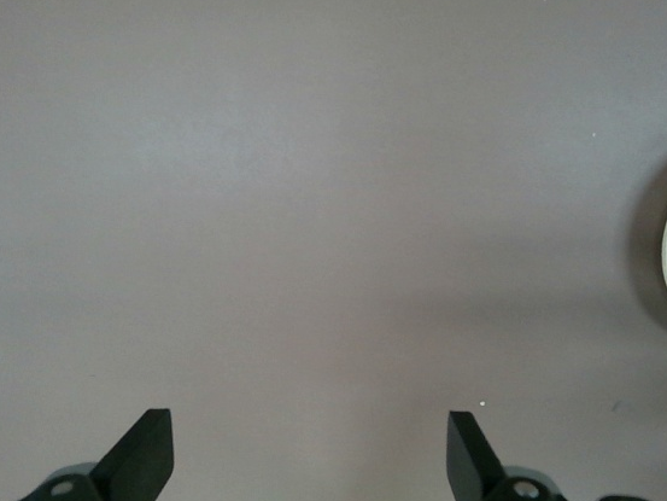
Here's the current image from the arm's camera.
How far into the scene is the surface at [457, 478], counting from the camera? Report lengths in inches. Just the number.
5.2

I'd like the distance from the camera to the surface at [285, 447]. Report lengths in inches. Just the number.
27.3

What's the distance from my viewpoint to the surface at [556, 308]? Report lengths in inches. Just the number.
25.0

